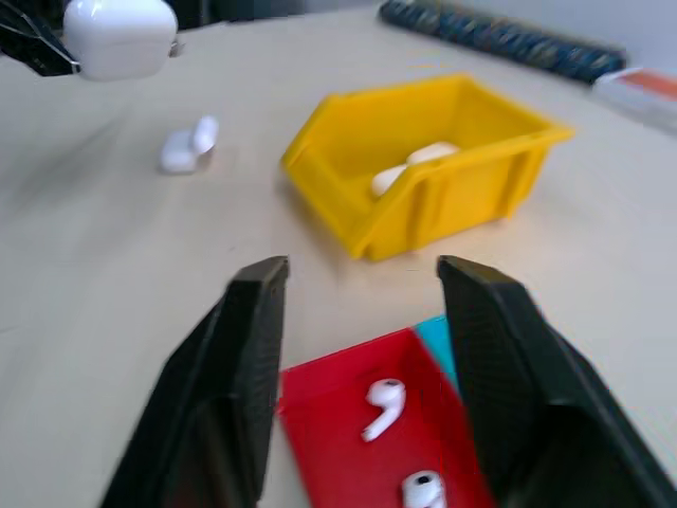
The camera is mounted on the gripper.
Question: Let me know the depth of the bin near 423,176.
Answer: Approximately 25 cm.

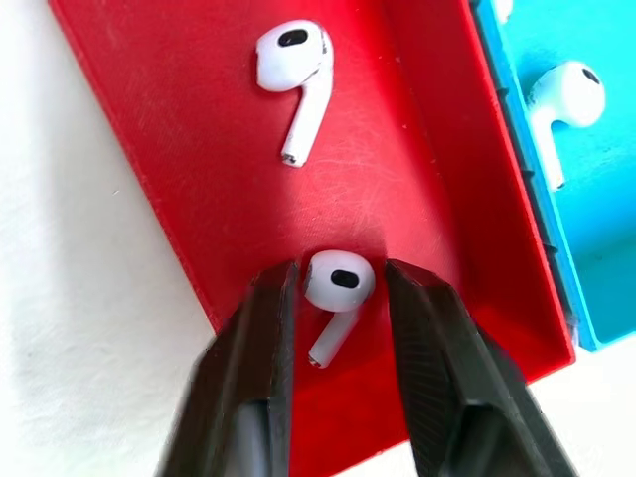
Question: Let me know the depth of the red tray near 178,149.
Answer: Approximately 10 cm.

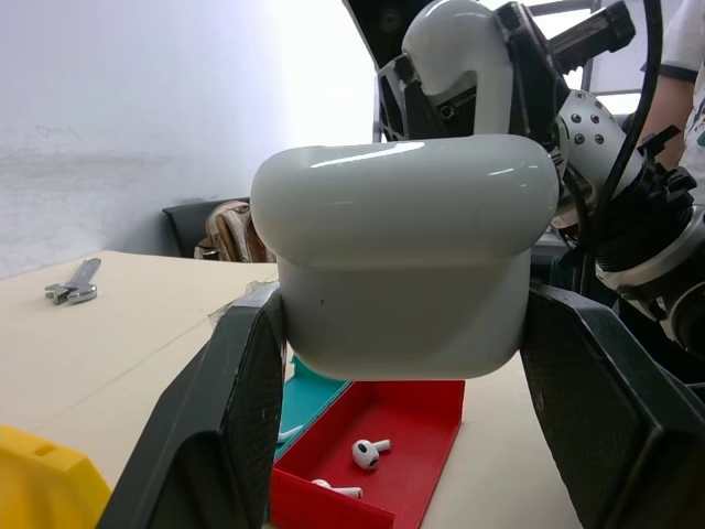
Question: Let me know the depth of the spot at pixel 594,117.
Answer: Approximately 23 cm.

